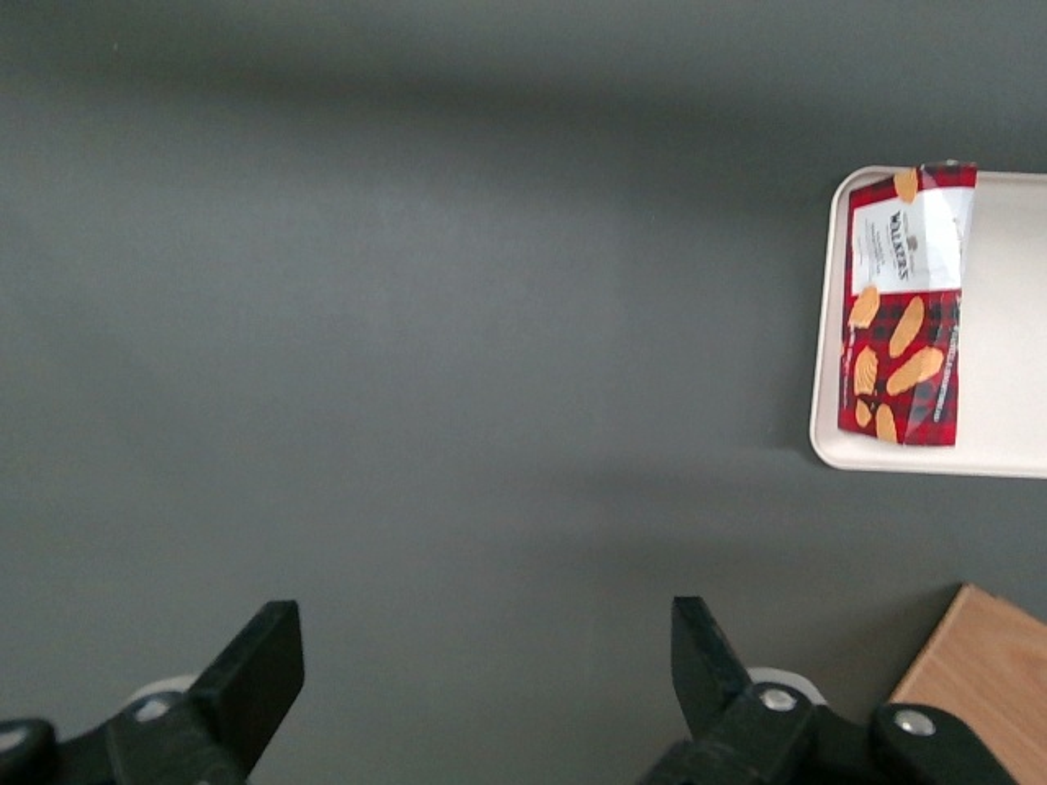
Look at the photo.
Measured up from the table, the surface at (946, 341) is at 10.2 cm.
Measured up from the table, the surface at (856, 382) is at 2.6 cm.
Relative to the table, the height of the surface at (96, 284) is 0.0 cm.
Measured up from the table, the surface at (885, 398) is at 6.3 cm.
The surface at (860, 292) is 2.0 cm above the table.
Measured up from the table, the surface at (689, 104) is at 0.0 cm.
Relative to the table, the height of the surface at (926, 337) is 9.2 cm.
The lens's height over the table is 57.5 cm.
